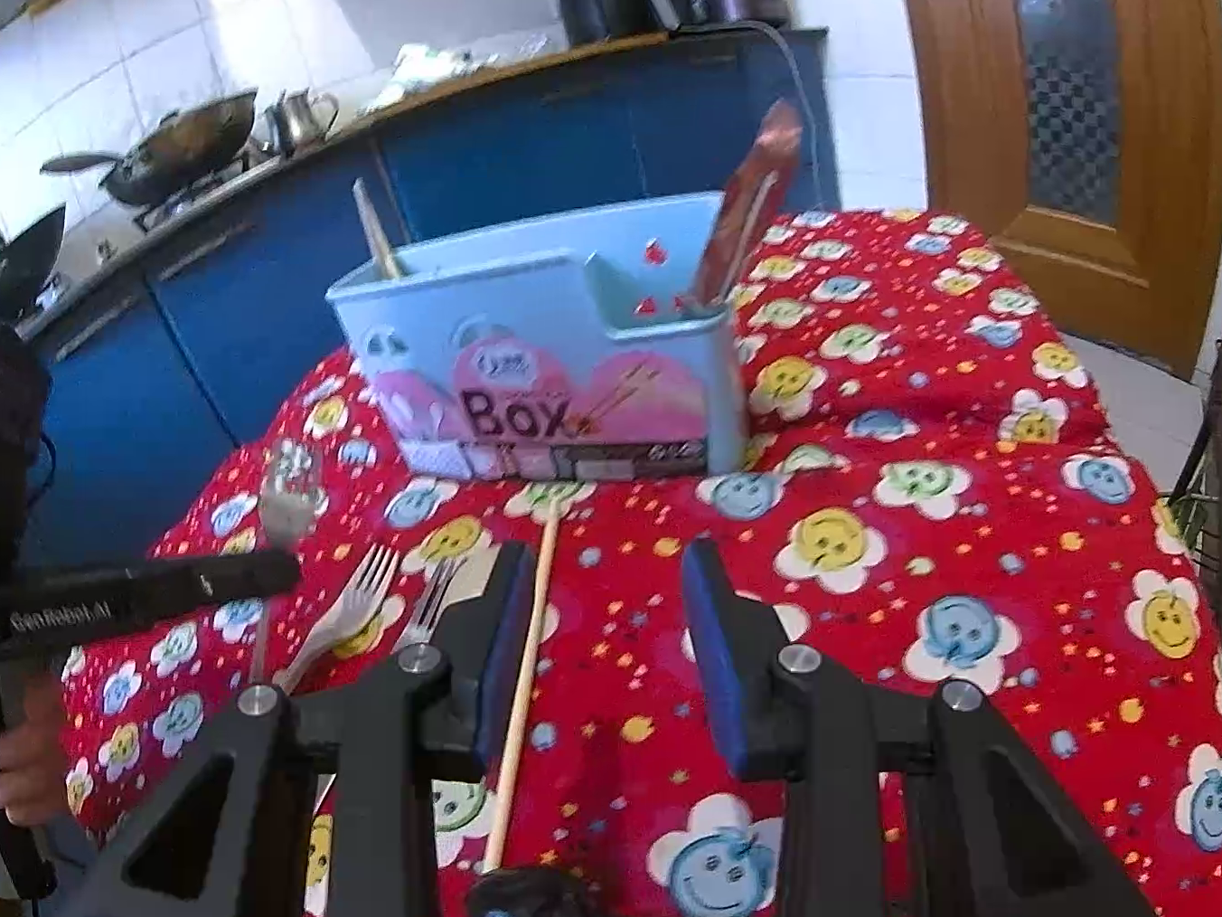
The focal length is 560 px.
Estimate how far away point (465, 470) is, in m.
0.284
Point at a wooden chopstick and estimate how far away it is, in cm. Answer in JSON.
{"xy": [555, 519], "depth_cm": 23.4}
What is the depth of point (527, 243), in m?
0.267
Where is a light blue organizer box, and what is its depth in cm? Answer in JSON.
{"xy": [535, 347], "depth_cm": 22.5}
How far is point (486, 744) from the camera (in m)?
0.066
